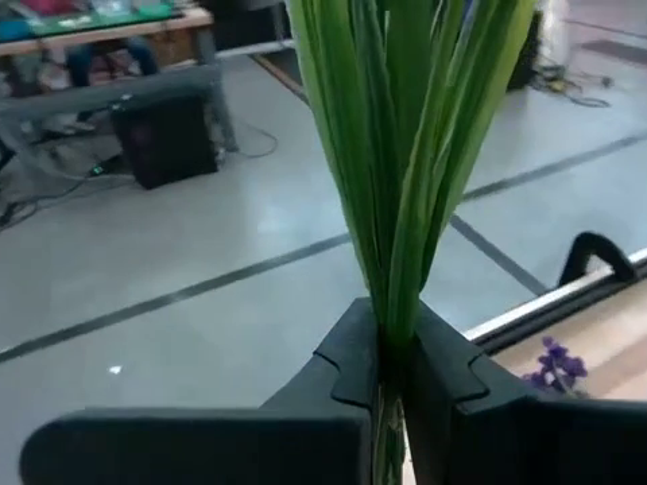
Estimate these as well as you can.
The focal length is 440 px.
Which of the spot at (291,263) and the spot at (353,218) is at the greater distance from the camera? the spot at (291,263)
Point to any leaves. (387,303)
The spot at (163,212) to the spot at (491,350), how far? A rough figure will do. Write numbers in words. eight feet
